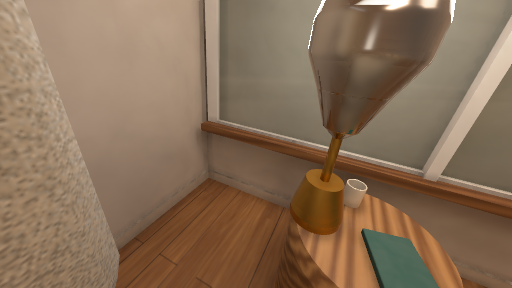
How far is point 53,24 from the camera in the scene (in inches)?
23.57

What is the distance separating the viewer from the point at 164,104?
1.064 metres

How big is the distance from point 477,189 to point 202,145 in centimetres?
160.9

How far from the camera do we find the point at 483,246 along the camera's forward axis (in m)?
0.964

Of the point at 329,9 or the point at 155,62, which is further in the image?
the point at 155,62

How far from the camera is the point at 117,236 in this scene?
3.285ft

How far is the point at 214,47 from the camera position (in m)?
1.115

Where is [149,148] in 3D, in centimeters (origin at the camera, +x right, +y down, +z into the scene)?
(-61.6, 2.6, 104.8)

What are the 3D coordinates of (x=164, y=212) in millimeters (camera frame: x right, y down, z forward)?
(-639, 479, 1266)

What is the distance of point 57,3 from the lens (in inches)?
23.42

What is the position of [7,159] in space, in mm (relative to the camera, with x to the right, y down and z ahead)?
(-275, 17, 200)

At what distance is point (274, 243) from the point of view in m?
1.134

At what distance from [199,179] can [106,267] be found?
119.8 centimetres

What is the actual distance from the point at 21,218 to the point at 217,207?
3.942 ft

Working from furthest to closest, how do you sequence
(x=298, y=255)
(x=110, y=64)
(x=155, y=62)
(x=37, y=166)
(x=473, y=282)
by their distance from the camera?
1. (x=473, y=282)
2. (x=155, y=62)
3. (x=110, y=64)
4. (x=298, y=255)
5. (x=37, y=166)

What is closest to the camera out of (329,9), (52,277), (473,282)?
(52,277)

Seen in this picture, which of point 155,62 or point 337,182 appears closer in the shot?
point 337,182

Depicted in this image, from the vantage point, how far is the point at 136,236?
1095mm

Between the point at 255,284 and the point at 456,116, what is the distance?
3.940 feet

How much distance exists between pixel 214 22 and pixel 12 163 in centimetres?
112.5

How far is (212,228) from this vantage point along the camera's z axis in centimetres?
119.2

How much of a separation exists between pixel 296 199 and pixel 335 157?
0.636 feet

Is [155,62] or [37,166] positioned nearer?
[37,166]
